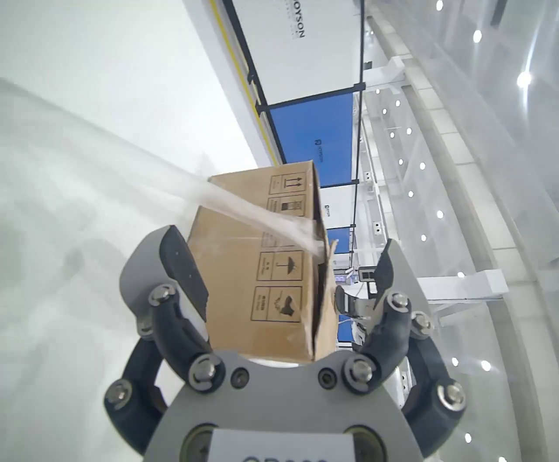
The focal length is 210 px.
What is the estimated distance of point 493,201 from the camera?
445.7 centimetres

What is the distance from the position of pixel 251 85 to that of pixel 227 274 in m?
2.511

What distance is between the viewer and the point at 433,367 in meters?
0.068

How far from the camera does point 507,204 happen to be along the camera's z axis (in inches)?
162.49

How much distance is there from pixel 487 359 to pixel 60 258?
7.036 meters

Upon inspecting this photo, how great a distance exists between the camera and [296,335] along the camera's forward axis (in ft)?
0.599

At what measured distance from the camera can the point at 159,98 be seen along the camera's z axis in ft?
0.790

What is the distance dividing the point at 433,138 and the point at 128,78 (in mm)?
7464

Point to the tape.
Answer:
(245, 205)

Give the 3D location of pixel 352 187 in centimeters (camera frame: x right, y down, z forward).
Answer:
(115.8, -74.4, 346.8)

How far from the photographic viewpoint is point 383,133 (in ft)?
22.326

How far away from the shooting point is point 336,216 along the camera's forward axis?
4.200 meters

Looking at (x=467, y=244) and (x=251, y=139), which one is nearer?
(x=251, y=139)

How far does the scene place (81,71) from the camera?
0.156 m

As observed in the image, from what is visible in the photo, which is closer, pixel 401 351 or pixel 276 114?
pixel 401 351

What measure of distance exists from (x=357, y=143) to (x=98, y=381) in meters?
3.092

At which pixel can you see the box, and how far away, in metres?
(245, 280), 0.221 metres

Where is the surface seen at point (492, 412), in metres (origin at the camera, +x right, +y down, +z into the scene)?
(4.467, 3.861, 3.800)
